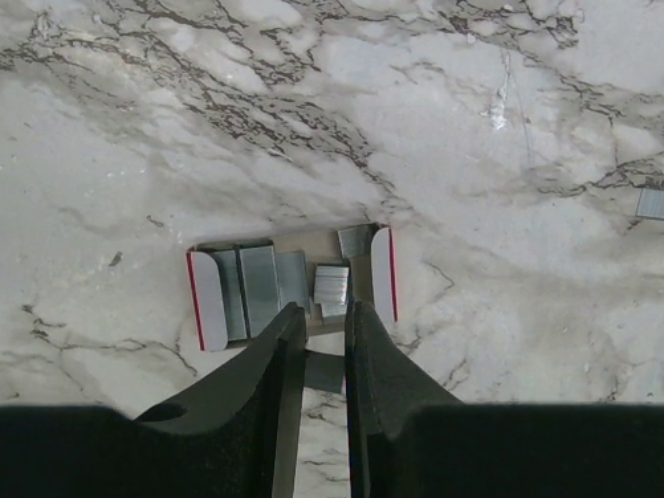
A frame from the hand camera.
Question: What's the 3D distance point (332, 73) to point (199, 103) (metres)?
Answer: about 0.047 meters

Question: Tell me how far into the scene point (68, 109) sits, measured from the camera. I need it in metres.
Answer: about 0.174 meters

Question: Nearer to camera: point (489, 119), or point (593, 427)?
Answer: point (593, 427)

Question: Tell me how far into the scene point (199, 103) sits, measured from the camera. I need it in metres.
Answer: about 0.179 meters

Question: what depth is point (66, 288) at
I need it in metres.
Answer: about 0.188 meters

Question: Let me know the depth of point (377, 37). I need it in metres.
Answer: about 0.182 meters

